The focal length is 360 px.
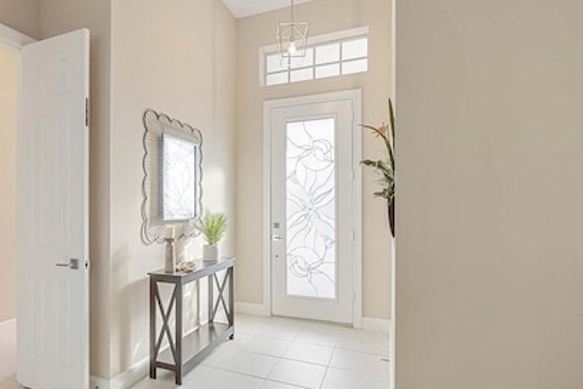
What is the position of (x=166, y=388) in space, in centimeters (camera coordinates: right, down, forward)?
(-90, 138, 243)

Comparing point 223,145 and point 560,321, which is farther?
point 223,145

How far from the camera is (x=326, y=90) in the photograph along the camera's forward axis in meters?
4.19

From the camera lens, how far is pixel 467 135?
5.68 feet

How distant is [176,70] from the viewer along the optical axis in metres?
3.14

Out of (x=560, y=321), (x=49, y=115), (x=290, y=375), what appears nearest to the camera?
(x=560, y=321)

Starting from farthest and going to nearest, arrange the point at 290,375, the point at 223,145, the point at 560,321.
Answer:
the point at 223,145 > the point at 290,375 > the point at 560,321

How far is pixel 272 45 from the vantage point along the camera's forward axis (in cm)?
439

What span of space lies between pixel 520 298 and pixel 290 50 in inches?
99.0

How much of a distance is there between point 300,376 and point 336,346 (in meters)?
0.74

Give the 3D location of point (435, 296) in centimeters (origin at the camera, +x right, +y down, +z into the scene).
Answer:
(61, 46, 174)

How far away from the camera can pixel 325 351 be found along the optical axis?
3.31 meters

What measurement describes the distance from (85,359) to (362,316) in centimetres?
280

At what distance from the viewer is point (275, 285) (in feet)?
14.0

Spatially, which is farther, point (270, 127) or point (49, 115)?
point (270, 127)

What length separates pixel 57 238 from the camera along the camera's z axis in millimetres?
2175

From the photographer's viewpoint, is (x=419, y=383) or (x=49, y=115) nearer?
(x=419, y=383)

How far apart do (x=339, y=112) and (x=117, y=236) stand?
107 inches

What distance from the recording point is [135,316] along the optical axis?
8.25 ft

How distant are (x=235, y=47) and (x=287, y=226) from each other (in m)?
2.27

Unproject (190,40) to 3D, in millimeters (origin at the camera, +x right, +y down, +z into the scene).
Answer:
(-988, -1459, 3400)

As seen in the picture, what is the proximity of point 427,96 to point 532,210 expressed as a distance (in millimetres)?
631

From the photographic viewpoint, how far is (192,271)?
281cm
